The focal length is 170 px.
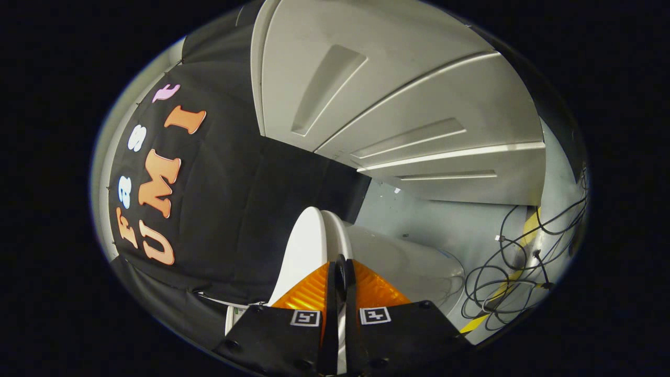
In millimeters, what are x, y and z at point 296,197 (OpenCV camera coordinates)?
(-290, 51, 1090)

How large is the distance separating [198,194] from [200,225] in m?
0.245

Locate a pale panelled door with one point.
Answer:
(398,99)

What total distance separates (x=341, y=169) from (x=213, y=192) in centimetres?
89.1

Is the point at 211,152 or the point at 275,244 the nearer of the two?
the point at 211,152

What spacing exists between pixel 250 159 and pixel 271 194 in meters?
0.287

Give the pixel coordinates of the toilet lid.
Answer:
(306, 246)

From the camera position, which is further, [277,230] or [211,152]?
[277,230]

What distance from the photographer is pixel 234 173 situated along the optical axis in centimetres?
86.9

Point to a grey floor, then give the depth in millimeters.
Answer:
(434, 220), 481 millimeters

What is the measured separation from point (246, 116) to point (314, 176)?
651 mm

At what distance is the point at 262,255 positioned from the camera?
41.78 inches

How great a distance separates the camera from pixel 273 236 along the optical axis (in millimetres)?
1070

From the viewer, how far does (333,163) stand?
1.161 meters

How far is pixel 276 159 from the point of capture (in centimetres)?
97.6

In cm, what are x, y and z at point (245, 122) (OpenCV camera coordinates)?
(-57.9, -47.8, 83.2)

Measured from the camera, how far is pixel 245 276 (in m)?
1.031

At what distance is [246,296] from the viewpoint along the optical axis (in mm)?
1040

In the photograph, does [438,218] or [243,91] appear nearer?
[438,218]

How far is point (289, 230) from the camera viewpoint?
1118 millimetres
